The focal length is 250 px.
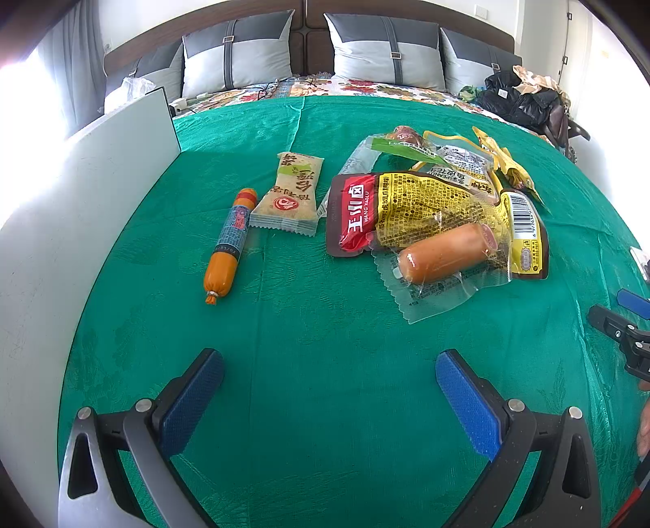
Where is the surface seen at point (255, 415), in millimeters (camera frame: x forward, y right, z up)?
(95, -32, -60)

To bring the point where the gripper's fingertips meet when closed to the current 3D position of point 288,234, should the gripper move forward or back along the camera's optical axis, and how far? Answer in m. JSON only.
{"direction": "forward", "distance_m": 0.028}

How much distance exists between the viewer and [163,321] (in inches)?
4.73

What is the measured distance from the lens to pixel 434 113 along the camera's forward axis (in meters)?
0.35

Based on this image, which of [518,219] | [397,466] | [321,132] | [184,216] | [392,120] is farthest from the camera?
[392,120]

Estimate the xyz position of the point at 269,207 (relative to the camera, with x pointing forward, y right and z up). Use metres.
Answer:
(0.150, -0.037, 0.044)

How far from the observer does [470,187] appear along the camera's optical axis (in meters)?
0.16

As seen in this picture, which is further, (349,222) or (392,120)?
(392,120)

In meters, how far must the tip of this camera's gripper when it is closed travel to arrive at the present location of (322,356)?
0.02

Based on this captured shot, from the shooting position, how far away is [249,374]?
0.11m

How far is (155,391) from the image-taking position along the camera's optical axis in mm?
96

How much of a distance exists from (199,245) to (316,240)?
0.08 meters

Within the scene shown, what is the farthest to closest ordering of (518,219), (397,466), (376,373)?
(518,219)
(376,373)
(397,466)

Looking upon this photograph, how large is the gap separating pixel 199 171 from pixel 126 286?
0.15 meters

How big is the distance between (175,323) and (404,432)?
12.9 centimetres

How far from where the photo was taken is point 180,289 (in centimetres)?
13.3

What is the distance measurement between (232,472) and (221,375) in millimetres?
46

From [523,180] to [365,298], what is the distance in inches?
8.50

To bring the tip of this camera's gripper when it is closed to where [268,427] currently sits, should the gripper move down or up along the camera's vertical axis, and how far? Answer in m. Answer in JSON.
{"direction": "down", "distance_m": 0.029}

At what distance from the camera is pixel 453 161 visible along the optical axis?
18.1 cm

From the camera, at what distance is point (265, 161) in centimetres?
22.0

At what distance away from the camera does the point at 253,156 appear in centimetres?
22.8

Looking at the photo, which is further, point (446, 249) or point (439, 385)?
point (446, 249)

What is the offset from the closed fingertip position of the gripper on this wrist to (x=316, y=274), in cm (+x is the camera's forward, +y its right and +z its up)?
(0.9, -0.6, 3.7)

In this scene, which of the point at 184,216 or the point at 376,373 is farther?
the point at 184,216

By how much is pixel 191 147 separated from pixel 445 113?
17.36 inches

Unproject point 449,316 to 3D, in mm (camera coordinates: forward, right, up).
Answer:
(122, 65, -21)
